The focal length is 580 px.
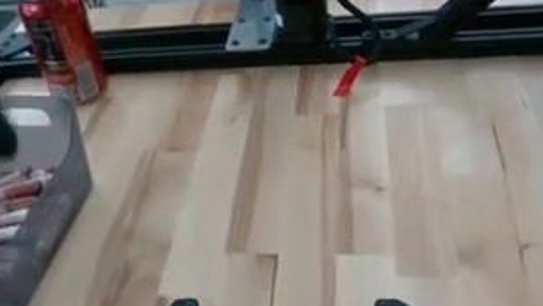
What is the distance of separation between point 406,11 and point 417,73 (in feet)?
0.401

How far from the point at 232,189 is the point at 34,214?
16.7cm

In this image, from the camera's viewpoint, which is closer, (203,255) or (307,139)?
(203,255)

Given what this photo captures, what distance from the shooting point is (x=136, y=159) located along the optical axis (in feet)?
1.816

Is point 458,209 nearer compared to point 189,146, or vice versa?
point 458,209

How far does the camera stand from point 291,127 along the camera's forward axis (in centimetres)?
56.9

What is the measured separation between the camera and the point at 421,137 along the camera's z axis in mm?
538

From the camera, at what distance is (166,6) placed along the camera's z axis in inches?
31.18

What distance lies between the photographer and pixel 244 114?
1.948ft

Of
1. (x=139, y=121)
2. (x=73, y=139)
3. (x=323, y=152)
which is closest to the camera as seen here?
(x=73, y=139)

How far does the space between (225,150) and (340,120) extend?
11.7 centimetres

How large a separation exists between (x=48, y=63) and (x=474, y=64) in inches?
17.51

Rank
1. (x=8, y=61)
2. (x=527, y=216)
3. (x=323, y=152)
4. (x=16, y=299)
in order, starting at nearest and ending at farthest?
(x=16, y=299) < (x=527, y=216) < (x=323, y=152) < (x=8, y=61)

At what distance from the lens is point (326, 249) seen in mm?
441

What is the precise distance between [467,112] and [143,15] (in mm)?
440

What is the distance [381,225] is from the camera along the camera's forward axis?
457 mm

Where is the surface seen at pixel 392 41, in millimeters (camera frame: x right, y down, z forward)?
(127, -116, 638)

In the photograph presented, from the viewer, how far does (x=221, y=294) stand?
41.6 centimetres

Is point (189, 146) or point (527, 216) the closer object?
point (527, 216)

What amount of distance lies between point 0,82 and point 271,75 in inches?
12.91

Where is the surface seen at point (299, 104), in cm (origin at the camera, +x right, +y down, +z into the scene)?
(2.8, -4.8, 60.1)

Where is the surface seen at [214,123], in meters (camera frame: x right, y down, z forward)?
(-0.058, -0.028, 0.587)

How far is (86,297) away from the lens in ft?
1.388
